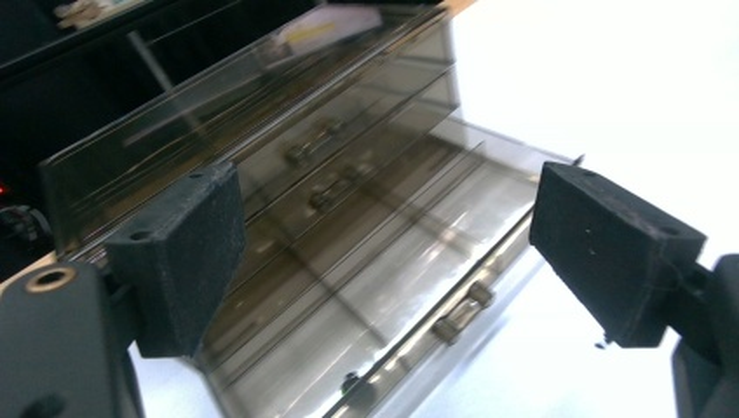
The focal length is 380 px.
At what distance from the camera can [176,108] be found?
261 mm

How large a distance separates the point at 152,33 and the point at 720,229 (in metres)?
1.430

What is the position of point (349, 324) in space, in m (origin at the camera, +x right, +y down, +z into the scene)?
(-0.011, 0.064, 0.209)

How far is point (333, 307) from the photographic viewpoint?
0.722 ft

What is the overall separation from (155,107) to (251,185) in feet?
0.423

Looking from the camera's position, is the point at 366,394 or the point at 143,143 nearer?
the point at 366,394

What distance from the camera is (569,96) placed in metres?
0.302

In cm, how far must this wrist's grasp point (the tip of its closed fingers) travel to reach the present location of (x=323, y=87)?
10.1

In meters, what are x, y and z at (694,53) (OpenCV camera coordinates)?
(0.259, -0.125, 0.299)

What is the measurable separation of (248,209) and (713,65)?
0.351 metres

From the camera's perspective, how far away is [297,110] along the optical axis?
184 millimetres

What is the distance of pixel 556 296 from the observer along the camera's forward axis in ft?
0.626

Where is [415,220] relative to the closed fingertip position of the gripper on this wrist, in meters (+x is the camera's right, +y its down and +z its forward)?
(0.026, 0.012, 0.143)

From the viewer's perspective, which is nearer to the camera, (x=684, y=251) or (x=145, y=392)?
(x=684, y=251)

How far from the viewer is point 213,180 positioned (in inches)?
3.45

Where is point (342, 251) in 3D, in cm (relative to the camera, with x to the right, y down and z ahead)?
(-1.8, 2.8, 24.8)

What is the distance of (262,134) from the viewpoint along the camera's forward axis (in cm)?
17.9

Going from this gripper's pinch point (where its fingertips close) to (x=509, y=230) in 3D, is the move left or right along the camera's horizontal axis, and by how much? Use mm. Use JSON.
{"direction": "right", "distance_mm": 66}

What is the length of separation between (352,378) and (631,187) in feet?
0.641

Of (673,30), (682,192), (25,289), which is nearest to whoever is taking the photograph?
(25,289)

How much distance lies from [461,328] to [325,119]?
0.403ft

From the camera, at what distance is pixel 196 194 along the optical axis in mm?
81

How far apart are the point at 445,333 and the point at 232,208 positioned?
4.79 inches

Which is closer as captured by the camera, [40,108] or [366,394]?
[366,394]

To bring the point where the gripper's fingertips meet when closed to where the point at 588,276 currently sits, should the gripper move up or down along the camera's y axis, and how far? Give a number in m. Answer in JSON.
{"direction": "down", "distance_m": 0.020}

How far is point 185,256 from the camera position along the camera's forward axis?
73 millimetres

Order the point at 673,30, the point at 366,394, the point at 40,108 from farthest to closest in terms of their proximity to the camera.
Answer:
the point at 40,108, the point at 673,30, the point at 366,394
